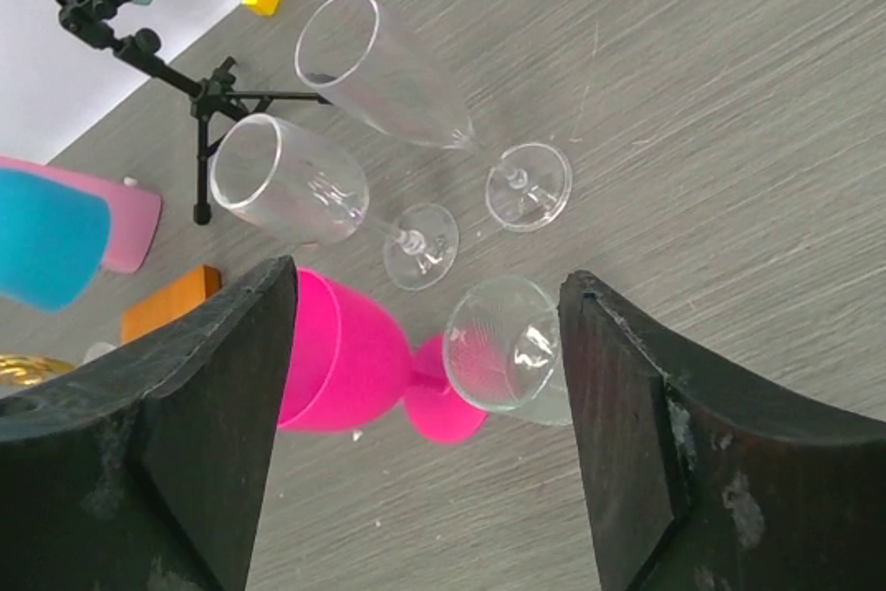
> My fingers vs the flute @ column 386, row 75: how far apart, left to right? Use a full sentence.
Laterally, the flute @ column 386, row 75 lies away from the gripper tips by 23 millimetres left.
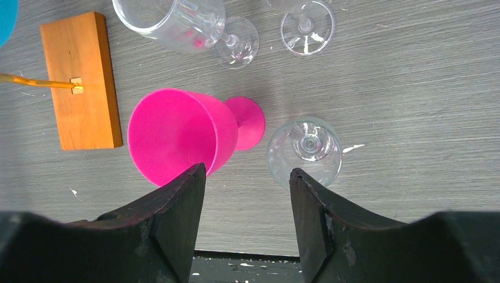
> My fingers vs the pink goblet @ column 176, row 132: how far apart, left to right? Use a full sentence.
Laterally, the pink goblet @ column 176, row 132 lies away from the gripper tips by 73 millimetres left.
